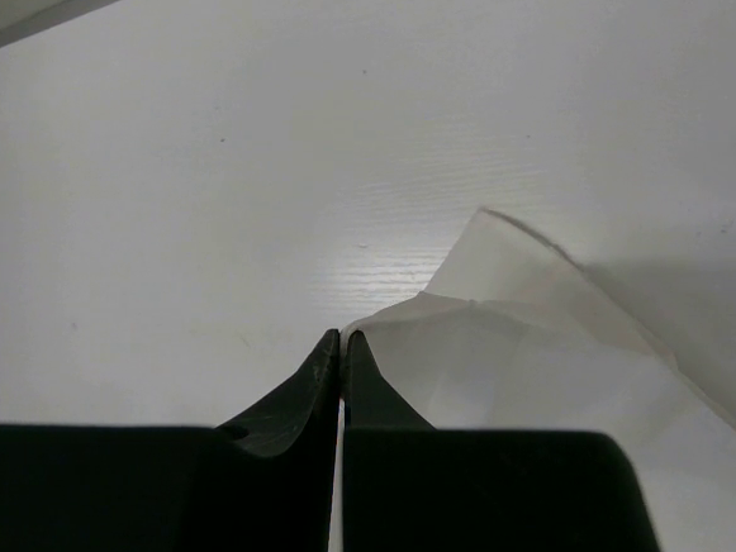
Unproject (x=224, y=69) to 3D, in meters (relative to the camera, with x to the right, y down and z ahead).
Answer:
(-0.108, -0.156, 0.372)

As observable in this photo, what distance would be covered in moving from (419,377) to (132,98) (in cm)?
33.9

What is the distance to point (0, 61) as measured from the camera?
0.52 metres

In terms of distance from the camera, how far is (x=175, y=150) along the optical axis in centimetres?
39.9

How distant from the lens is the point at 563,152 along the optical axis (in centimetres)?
26.4

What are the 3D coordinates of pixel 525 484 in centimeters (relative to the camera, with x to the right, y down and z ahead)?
(1.0, 1.3, 3.2)

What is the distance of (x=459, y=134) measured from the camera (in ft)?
0.95

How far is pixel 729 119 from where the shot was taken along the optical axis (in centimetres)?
23.0

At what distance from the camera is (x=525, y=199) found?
274mm

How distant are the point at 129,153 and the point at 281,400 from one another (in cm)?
40.4

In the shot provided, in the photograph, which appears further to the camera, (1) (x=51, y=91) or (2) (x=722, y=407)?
(1) (x=51, y=91)

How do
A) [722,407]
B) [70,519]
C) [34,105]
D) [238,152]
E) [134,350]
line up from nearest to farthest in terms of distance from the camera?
[70,519], [722,407], [238,152], [134,350], [34,105]

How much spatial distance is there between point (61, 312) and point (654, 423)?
503 mm

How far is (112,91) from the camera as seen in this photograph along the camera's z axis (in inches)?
17.08

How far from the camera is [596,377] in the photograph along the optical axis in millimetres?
259

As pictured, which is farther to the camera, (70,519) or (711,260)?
(711,260)

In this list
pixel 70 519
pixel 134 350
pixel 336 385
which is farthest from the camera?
pixel 134 350

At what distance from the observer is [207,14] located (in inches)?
14.92

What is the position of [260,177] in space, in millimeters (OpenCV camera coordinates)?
(-78, -71, 359)

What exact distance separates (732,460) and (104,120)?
1.674ft

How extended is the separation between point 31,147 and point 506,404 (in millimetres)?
512

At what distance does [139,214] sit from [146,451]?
1.422 feet
